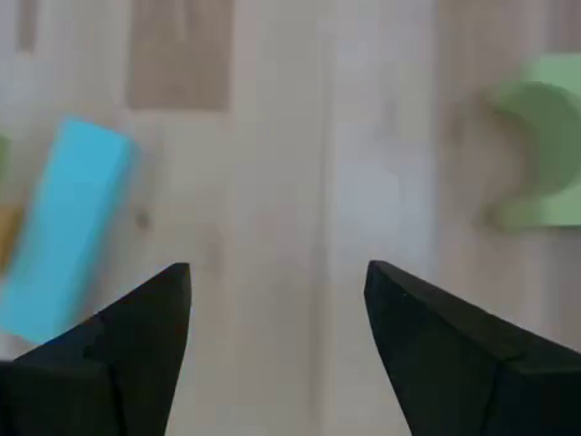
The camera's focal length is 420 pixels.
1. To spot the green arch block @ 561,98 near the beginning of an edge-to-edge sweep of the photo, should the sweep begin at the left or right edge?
right
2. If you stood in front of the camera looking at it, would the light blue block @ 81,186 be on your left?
no
